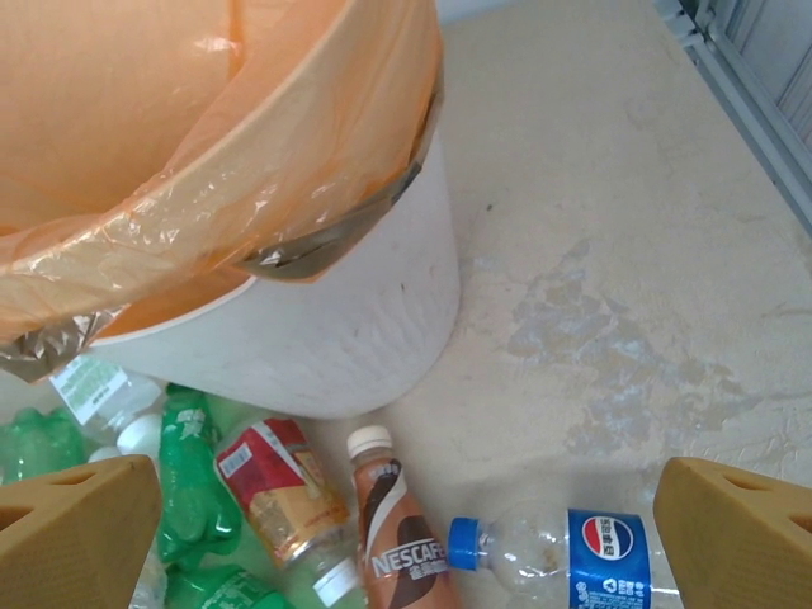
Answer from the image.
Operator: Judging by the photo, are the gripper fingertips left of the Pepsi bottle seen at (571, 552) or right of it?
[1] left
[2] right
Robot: 1
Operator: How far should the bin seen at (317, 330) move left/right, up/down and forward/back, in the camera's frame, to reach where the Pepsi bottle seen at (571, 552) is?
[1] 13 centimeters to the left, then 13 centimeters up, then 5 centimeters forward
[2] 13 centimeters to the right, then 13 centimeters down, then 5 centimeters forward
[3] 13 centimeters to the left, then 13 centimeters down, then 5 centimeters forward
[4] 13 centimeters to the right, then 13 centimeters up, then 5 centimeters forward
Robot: 2
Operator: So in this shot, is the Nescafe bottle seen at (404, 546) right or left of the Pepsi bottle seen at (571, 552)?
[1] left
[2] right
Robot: 1
